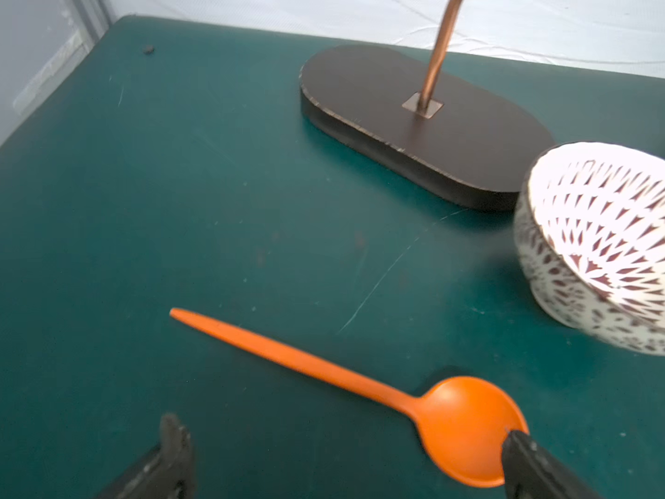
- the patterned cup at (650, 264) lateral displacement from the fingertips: 17.0 cm to the right
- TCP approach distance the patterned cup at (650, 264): 9.6 cm
